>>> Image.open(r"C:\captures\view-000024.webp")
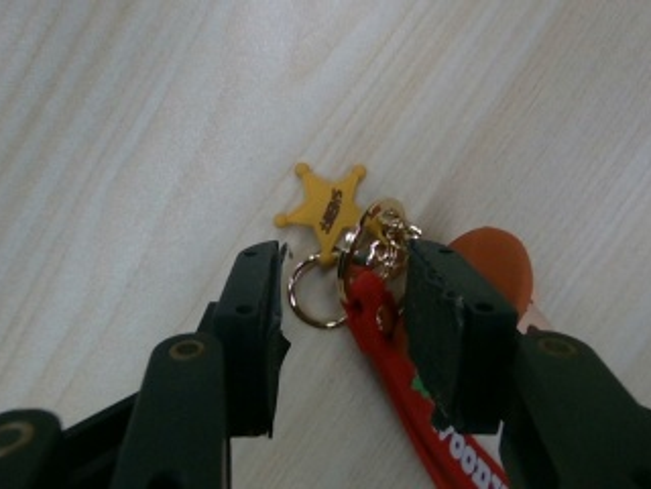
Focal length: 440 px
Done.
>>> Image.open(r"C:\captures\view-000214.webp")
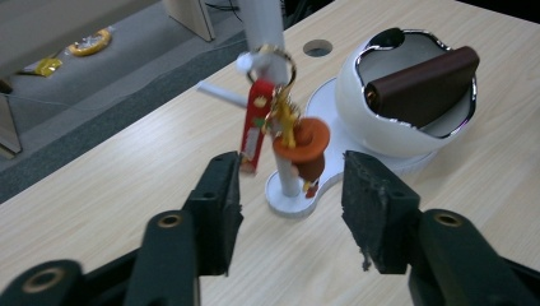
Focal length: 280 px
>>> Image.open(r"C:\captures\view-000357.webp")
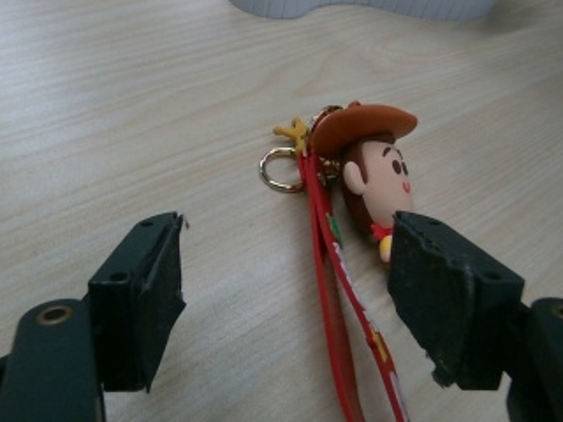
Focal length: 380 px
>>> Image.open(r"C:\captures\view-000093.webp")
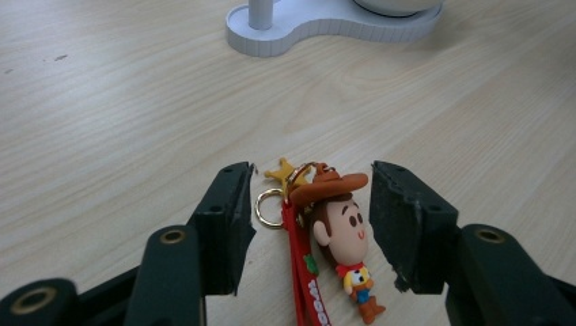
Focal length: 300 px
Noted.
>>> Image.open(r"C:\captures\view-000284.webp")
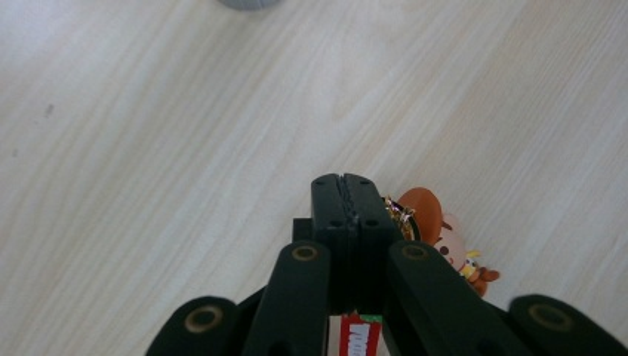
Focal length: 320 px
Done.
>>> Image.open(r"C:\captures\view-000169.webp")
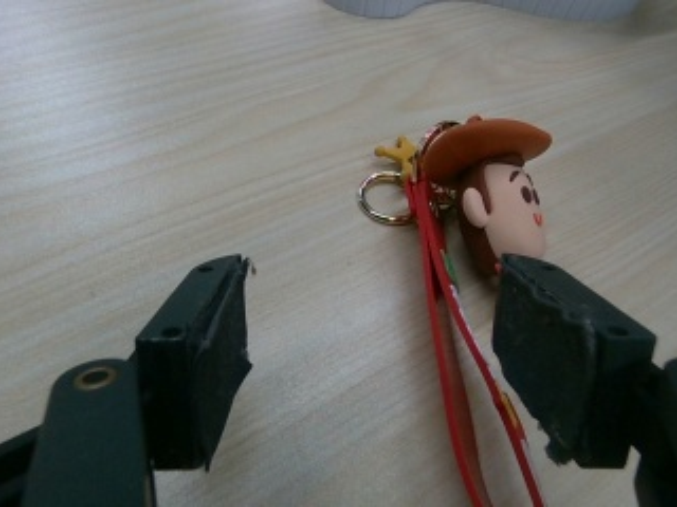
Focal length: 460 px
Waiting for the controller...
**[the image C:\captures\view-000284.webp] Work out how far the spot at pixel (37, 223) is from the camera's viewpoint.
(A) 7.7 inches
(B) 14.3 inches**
(A) 7.7 inches

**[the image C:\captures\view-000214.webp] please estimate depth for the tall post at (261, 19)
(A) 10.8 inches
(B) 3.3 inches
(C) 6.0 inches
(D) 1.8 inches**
(C) 6.0 inches

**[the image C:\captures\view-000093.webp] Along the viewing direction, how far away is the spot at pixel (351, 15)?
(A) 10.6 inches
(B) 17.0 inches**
(A) 10.6 inches

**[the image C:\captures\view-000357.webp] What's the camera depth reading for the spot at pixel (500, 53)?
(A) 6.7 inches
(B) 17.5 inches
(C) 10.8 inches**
(C) 10.8 inches

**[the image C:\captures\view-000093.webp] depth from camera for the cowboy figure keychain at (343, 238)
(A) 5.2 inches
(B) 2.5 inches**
(A) 5.2 inches

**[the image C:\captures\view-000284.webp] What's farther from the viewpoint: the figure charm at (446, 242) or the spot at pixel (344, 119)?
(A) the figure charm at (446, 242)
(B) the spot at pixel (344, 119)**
(B) the spot at pixel (344, 119)

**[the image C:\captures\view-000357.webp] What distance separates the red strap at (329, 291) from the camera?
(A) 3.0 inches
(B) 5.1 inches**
(B) 5.1 inches

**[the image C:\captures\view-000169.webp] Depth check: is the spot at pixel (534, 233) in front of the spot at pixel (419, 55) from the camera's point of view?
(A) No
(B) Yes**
(B) Yes

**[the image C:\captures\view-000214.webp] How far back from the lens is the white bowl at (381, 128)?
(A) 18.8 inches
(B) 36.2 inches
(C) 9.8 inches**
(C) 9.8 inches

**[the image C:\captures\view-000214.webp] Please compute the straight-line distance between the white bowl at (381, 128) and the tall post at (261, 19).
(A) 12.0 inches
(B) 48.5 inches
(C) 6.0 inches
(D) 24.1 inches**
(C) 6.0 inches

